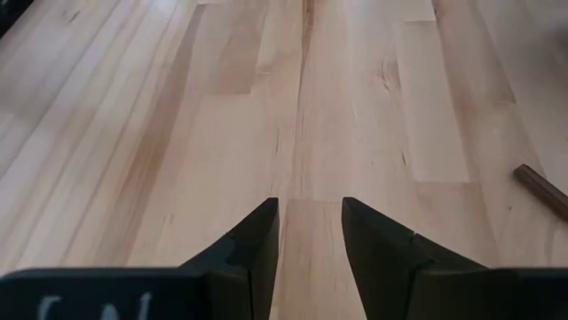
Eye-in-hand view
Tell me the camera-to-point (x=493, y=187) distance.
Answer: About 206 millimetres
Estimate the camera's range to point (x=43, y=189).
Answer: About 242 millimetres
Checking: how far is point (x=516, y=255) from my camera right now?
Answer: About 183 millimetres
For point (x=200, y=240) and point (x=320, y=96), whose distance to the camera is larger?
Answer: Point (x=320, y=96)
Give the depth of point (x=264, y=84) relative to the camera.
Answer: About 278 millimetres
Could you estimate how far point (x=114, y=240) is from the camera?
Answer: About 213 millimetres
